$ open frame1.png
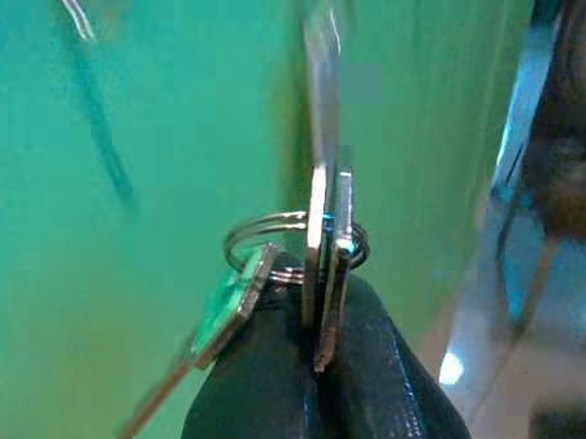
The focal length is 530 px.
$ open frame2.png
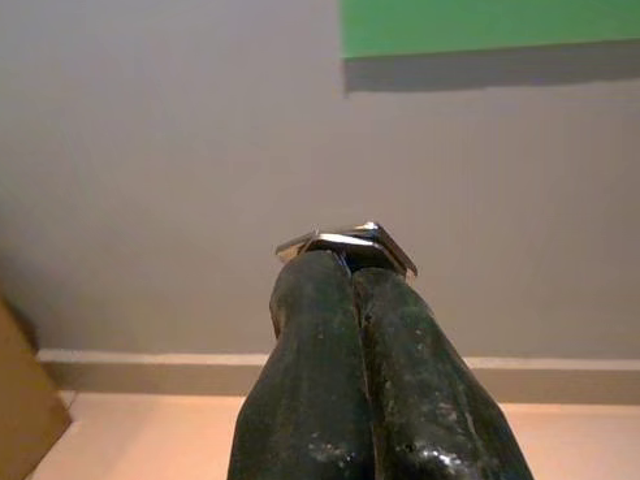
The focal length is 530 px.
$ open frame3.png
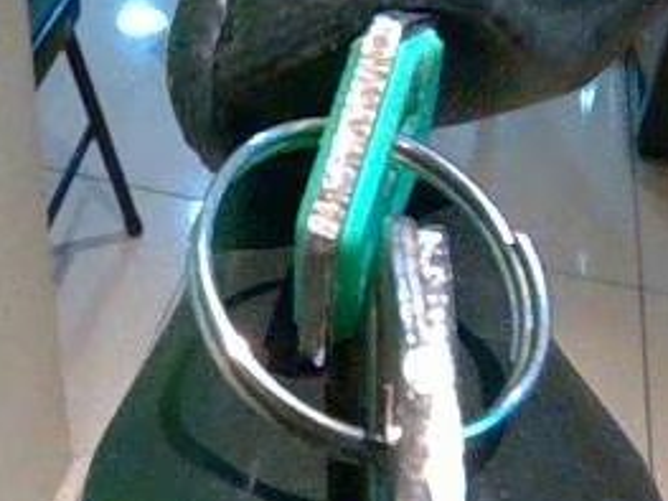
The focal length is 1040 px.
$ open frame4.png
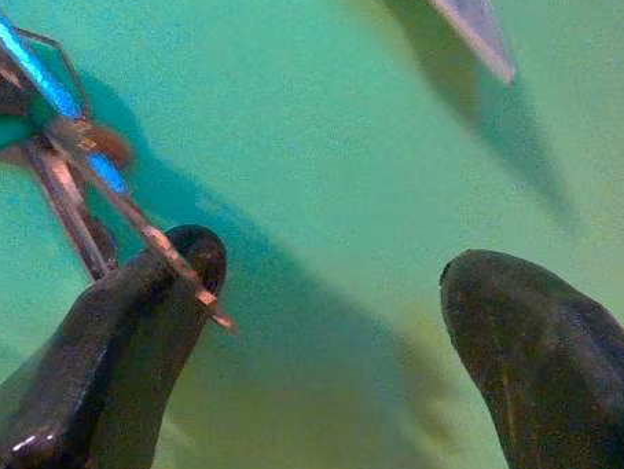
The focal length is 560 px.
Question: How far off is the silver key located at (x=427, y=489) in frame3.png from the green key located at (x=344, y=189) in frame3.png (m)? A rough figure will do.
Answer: approximately 0.02 metres

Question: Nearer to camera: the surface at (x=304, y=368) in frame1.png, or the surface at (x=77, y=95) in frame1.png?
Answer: the surface at (x=304, y=368) in frame1.png

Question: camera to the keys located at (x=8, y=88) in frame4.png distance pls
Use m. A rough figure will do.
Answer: approximately 0.08 metres

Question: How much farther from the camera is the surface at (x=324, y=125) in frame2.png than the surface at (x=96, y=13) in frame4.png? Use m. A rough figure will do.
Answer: 0.56 metres

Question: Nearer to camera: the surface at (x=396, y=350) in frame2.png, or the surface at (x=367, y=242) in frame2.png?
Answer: the surface at (x=396, y=350) in frame2.png

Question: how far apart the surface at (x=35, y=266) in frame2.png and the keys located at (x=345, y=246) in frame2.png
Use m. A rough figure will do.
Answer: approximately 0.85 metres

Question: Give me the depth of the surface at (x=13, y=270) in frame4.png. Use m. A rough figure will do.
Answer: approximately 0.08 metres

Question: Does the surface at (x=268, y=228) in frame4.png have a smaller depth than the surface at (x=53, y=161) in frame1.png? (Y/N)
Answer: Y

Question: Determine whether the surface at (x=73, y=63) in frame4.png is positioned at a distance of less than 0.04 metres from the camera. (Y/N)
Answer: N

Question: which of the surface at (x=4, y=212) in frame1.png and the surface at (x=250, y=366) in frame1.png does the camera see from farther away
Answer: the surface at (x=4, y=212) in frame1.png

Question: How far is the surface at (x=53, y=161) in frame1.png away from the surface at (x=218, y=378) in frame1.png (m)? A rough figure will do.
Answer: approximately 0.09 metres

